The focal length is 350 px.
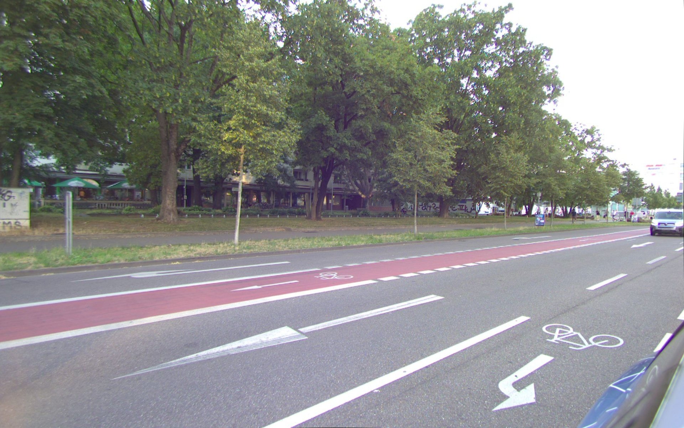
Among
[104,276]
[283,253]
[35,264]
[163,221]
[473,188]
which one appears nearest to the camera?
[104,276]

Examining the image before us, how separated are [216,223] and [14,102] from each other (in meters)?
9.40

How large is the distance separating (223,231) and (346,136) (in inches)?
285

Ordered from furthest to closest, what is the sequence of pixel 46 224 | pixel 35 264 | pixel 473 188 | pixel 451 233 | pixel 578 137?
pixel 578 137 → pixel 473 188 → pixel 451 233 → pixel 46 224 → pixel 35 264

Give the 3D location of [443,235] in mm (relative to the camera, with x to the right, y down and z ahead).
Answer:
(5539, 1263, 18470)

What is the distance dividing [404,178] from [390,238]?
3589mm

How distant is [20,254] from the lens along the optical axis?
9217 mm

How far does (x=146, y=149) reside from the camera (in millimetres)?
17765

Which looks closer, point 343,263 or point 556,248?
point 343,263

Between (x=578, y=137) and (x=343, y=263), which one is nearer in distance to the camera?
(x=343, y=263)

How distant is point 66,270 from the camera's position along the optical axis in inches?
323

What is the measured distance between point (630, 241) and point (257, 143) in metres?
18.7

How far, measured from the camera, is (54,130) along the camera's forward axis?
11060 millimetres

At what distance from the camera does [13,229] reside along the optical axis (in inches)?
496

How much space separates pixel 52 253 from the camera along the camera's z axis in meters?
9.28

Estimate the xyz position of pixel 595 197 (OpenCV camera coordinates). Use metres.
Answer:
(27.80, -1.34, 38.16)

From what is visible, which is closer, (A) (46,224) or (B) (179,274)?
(B) (179,274)

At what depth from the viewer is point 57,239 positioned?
40.7 feet

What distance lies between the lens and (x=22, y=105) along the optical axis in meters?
10.2

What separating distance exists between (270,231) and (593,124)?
2253 inches

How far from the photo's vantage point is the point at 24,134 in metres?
11.8

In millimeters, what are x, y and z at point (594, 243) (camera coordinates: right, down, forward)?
(12128, 1513, 16712)

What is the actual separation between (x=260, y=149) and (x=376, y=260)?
5124mm
